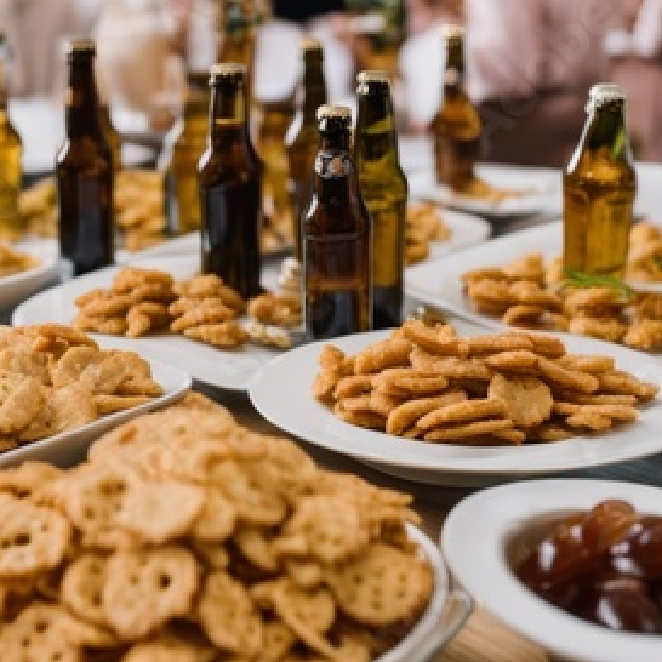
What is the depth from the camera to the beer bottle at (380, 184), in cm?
172.8
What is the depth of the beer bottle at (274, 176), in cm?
242.2
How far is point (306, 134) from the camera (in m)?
2.051
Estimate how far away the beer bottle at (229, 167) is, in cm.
181.4
